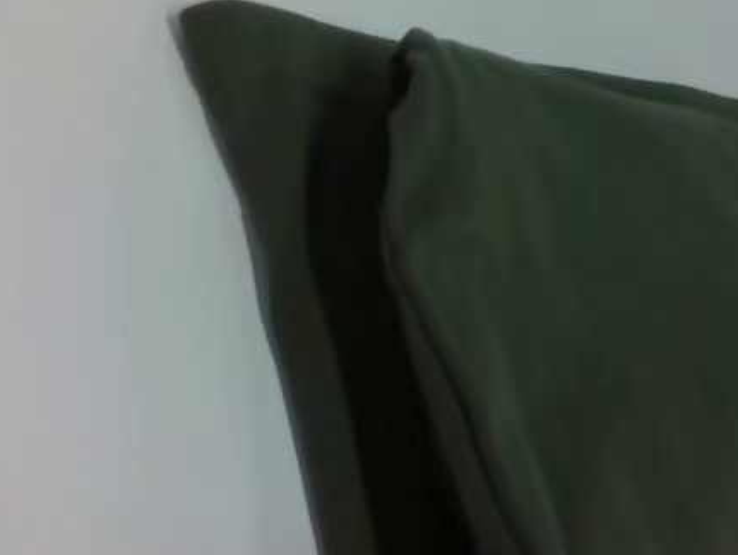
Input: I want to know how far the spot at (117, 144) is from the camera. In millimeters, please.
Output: 224 mm.
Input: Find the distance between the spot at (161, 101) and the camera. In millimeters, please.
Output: 237 mm.
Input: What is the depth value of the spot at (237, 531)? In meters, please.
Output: 0.203 m.
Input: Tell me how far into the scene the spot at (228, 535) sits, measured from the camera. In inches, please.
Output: 7.9 in.
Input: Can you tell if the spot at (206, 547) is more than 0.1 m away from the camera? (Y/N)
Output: Y.
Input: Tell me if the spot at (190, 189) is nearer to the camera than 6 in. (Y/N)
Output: N.
